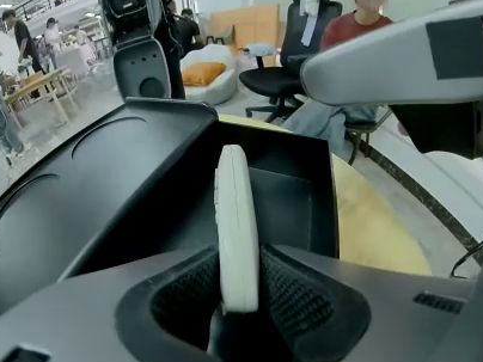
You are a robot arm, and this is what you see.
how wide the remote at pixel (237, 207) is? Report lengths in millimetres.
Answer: Approximately 20 millimetres.
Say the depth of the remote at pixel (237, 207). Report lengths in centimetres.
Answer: I'd say 9.6 centimetres.
